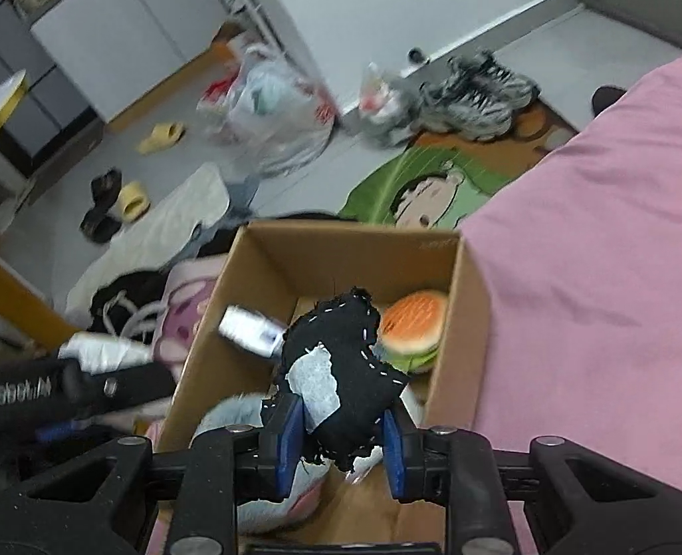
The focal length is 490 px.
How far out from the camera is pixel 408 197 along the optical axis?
1.102 m

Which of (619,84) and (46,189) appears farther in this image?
(46,189)

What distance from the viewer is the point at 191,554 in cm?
5.4

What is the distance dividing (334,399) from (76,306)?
60.87 inches

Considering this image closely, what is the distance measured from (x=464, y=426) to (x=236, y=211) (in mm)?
1155

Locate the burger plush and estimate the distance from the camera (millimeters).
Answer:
[413, 329], 295 millimeters

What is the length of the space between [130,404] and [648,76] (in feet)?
1.712

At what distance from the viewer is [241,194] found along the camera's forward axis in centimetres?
137.8

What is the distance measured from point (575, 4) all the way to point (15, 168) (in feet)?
9.622

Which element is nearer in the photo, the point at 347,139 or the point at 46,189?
the point at 347,139

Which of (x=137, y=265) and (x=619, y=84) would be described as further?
(x=137, y=265)

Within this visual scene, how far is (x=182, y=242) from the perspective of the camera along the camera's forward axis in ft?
4.441

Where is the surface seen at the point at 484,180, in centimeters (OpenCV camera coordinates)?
(31.3, -21.4, 103.9)

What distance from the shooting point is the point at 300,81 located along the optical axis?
4.135 feet

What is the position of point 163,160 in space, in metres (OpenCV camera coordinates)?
(-0.669, -0.445, 1.754)

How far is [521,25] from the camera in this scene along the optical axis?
130.4 centimetres

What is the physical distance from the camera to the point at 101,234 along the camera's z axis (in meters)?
1.588

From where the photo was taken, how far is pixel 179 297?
1.054m
